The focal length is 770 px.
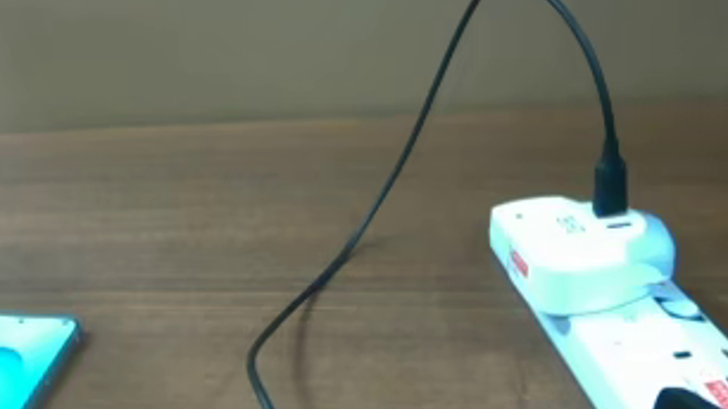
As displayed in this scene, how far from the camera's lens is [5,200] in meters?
0.535

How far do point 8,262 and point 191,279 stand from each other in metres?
0.124

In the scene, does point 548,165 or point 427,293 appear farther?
point 548,165

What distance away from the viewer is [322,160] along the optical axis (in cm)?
56.7

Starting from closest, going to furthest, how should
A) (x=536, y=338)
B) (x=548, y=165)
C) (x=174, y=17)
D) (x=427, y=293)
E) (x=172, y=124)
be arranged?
(x=536, y=338)
(x=427, y=293)
(x=548, y=165)
(x=174, y=17)
(x=172, y=124)

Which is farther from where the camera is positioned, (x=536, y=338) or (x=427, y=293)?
(x=427, y=293)

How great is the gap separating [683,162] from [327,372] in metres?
0.304

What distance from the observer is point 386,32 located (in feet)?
1.996

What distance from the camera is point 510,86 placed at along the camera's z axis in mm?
635

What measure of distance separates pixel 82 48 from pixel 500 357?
16.62 inches

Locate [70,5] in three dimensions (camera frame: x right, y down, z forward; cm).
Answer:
(-23.7, -16.0, 58.9)

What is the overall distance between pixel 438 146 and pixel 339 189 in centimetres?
9.3

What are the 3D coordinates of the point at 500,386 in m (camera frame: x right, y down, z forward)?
(0.060, 0.082, 0.367)

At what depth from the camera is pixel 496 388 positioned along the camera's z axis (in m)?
0.366

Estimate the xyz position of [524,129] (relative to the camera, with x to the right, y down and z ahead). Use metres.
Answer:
(0.119, -0.058, 0.596)

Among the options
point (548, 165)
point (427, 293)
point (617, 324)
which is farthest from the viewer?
point (548, 165)

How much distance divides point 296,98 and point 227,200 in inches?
5.73

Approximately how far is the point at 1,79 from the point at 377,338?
421 millimetres

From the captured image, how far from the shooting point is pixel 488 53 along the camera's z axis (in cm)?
62.0

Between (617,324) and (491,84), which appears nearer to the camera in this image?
(617,324)

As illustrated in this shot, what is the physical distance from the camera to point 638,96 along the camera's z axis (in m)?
0.641

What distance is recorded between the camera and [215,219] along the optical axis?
50.2 cm

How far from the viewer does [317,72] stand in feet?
2.048
